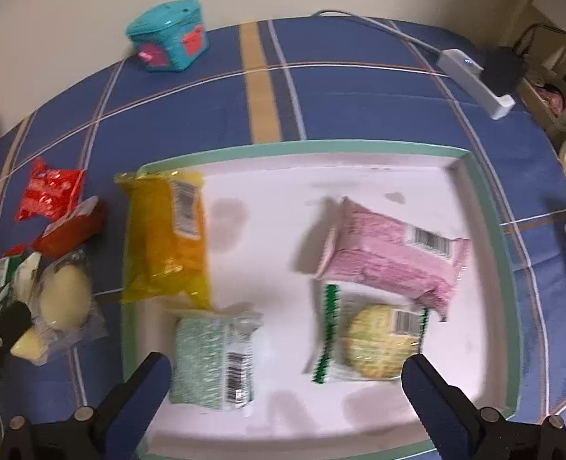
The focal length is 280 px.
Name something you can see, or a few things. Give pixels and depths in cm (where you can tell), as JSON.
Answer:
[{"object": "pink packet", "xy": [392, 253], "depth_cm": 16.7}, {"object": "yellow packet", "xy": [164, 244], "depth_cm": 16.9}, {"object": "power strip", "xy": [478, 81], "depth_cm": 26.0}, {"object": "clear wrapper", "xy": [374, 343]}, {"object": "green-speckled packet", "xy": [211, 362], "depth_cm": 15.3}]

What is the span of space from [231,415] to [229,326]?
0.072 meters

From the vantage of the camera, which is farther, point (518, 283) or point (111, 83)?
point (111, 83)

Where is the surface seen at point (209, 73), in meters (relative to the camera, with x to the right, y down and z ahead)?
(-0.088, -0.195, 0.296)

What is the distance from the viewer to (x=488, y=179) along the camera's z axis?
0.232 meters

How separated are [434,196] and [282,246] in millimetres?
143

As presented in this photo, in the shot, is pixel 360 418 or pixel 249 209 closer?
pixel 360 418

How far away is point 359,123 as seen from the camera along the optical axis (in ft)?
0.835

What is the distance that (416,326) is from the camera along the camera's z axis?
0.162m

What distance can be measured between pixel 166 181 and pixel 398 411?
0.779ft

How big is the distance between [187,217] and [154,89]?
0.747 ft

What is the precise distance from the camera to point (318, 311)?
0.622 ft

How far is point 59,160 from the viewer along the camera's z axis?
266 mm

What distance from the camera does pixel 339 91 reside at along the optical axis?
0.896 ft

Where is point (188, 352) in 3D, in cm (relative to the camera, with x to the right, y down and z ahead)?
(-6.0, 7.5, 15.5)

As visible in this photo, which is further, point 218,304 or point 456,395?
point 218,304

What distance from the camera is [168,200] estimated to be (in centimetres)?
17.8

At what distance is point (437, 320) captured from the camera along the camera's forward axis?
183mm
